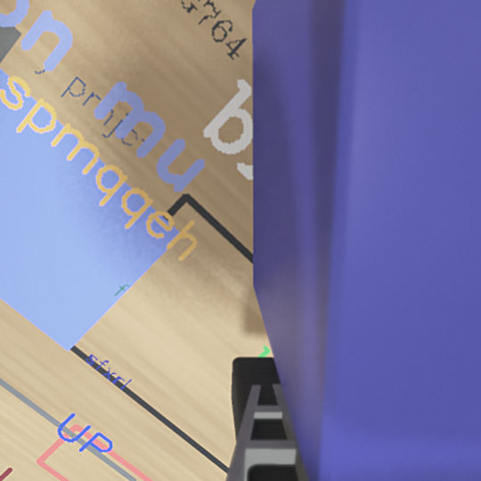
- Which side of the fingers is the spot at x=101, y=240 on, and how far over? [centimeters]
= left 4.0
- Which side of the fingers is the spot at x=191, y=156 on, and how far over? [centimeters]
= left 1.9
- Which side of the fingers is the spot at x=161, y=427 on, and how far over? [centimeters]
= left 2.8
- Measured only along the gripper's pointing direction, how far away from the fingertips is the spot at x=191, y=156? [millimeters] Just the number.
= 16
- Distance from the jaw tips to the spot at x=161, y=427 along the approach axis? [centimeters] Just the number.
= 1.5
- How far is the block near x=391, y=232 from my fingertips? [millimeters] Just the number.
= 61
